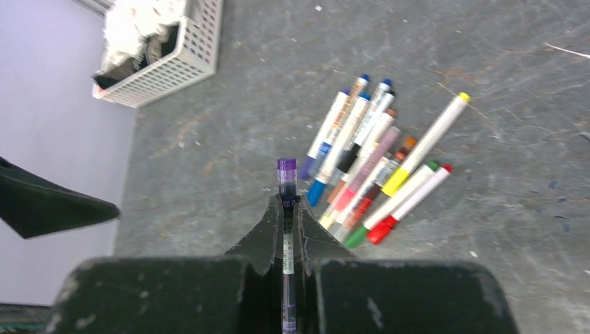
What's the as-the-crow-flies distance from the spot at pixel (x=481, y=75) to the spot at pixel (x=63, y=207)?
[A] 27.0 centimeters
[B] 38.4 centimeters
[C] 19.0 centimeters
[B]
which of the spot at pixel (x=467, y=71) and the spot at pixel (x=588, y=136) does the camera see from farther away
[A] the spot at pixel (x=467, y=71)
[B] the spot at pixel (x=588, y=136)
[A]
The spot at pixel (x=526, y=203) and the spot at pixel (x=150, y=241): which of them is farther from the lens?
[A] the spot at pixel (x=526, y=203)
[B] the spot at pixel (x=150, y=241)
[B]
